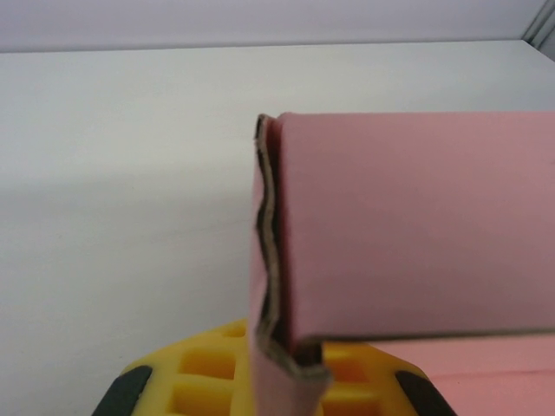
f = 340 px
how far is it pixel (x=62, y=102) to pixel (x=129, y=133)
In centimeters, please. 8
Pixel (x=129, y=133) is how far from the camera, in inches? 12
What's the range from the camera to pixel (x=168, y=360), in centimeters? 7
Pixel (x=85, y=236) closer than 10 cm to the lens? no
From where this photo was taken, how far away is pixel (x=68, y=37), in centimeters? 40
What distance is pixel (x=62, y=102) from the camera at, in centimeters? 33
